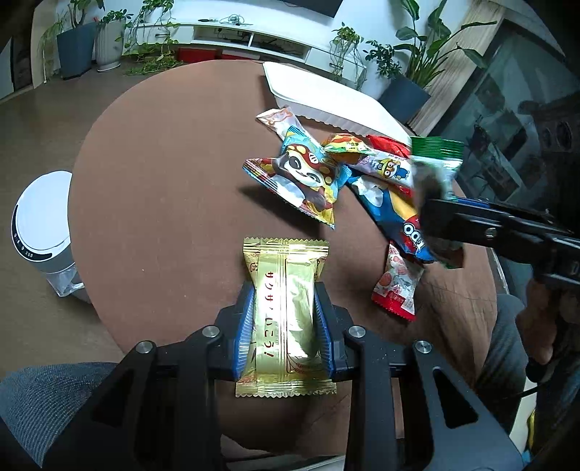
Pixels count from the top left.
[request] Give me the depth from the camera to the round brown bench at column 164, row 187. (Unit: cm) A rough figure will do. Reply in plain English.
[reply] It's about 17cm away.
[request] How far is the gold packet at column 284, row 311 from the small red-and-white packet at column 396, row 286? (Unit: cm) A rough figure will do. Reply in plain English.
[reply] Straight line: 12cm.
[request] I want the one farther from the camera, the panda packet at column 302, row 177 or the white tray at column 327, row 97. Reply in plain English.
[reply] That would be the white tray.
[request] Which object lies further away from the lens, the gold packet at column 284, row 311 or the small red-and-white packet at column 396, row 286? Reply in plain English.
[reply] The small red-and-white packet is further away.
